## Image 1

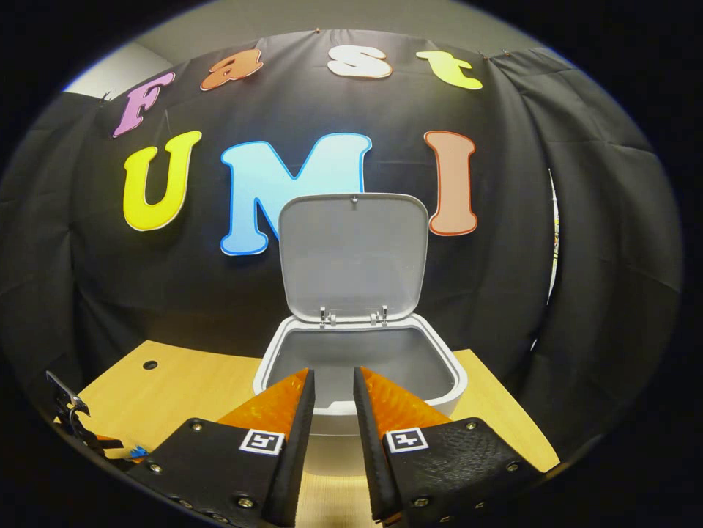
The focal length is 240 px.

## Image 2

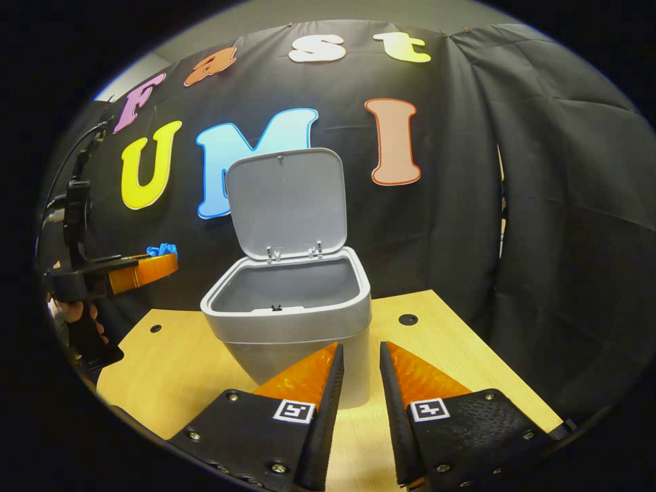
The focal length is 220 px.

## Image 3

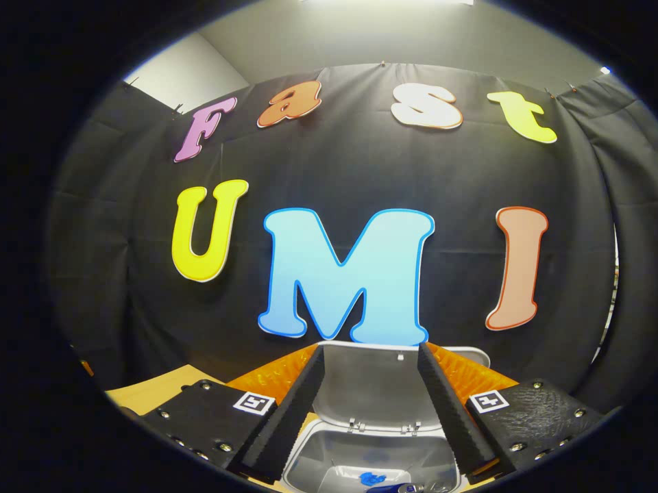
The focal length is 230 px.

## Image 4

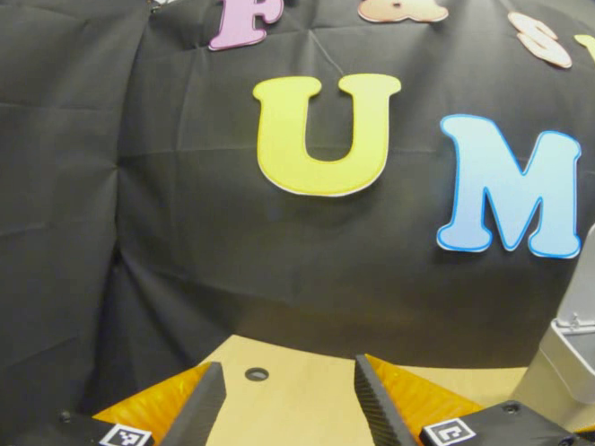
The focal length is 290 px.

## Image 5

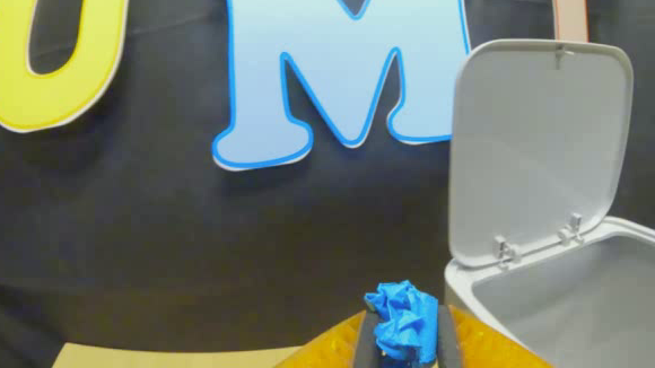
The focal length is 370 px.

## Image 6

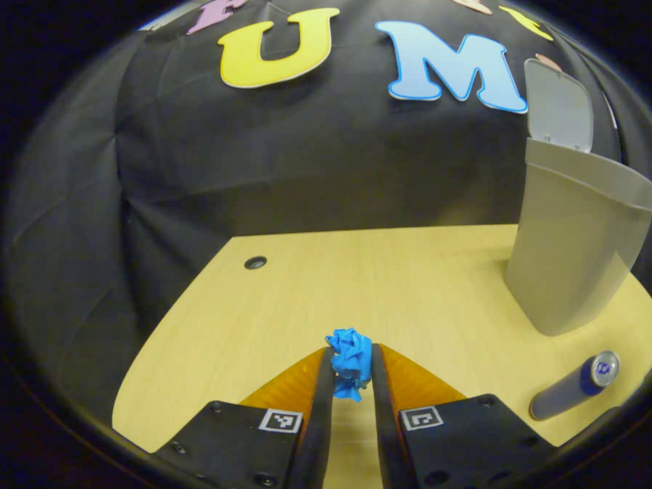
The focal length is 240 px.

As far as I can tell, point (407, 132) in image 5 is 495 mm from the camera.
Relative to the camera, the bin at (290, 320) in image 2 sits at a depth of 203 mm.
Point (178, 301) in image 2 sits 637 mm from the camera.
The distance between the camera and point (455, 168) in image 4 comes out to 556 mm.
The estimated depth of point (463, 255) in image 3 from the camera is 347 mm.
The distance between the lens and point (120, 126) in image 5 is 451 mm.
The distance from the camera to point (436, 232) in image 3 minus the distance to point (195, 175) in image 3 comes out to -207 mm.
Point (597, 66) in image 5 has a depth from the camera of 227 mm.
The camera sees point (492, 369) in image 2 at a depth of 285 mm.
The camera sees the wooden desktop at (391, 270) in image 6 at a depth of 477 mm.
